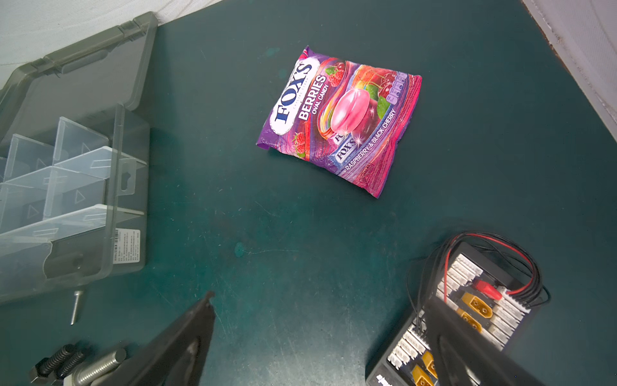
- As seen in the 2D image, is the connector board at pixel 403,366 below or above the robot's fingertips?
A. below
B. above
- A
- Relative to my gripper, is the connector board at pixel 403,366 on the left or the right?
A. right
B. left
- A
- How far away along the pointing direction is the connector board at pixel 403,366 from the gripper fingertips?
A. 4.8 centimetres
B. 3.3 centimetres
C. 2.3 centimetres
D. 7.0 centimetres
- B
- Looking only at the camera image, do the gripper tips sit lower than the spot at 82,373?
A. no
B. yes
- A
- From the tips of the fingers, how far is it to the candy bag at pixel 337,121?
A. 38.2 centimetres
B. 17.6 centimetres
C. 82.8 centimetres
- B
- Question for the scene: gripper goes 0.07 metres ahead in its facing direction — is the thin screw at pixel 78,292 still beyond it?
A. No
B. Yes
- B
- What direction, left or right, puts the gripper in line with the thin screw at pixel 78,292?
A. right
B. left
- B
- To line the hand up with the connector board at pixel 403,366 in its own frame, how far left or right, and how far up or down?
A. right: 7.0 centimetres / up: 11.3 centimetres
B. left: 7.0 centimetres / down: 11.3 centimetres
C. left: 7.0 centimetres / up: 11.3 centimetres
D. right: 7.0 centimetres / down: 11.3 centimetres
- D
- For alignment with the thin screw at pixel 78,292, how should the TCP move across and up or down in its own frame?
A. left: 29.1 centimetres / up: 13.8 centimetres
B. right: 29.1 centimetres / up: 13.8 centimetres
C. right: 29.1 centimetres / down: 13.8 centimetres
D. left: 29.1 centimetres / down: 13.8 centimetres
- D
